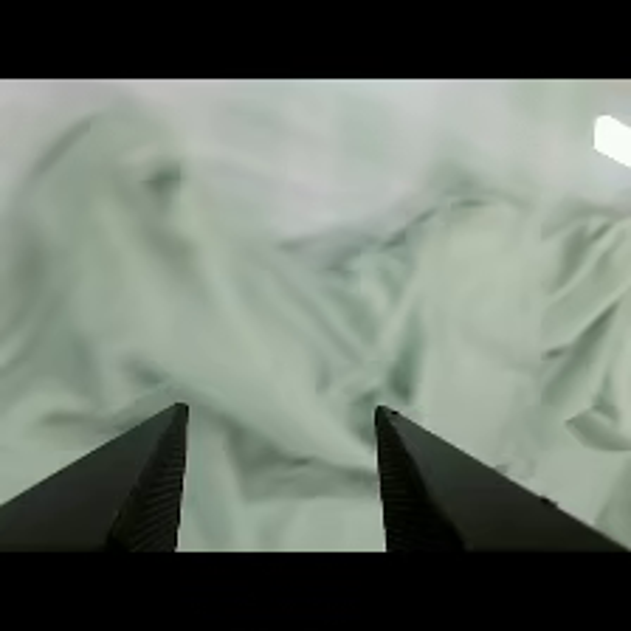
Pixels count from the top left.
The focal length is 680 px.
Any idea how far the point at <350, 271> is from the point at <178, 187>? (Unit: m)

0.113 meters

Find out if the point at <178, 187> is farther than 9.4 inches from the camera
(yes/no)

yes

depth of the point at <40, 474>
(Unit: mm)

280 millimeters

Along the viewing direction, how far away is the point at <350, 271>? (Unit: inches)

14.8 inches

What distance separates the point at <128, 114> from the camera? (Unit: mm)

291 millimeters

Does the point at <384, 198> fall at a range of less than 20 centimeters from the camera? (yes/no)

no

